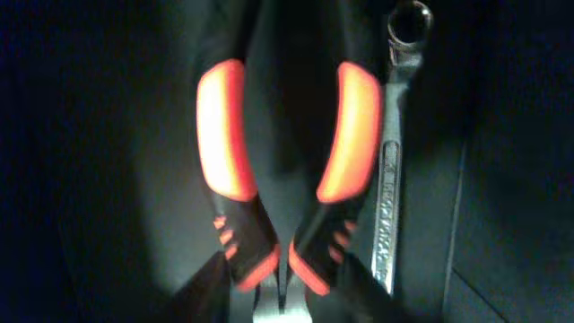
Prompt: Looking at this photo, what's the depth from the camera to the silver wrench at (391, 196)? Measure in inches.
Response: Estimated at 4.7 in.

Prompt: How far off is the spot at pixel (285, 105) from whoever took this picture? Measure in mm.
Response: It's roughly 114 mm from the lens.

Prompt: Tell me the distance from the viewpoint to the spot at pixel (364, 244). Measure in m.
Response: Around 0.128 m.

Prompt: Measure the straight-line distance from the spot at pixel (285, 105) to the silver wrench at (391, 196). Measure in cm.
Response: Best guess: 5.7 cm.

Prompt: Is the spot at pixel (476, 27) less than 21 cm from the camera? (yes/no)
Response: yes

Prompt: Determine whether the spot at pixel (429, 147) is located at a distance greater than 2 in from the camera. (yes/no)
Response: yes

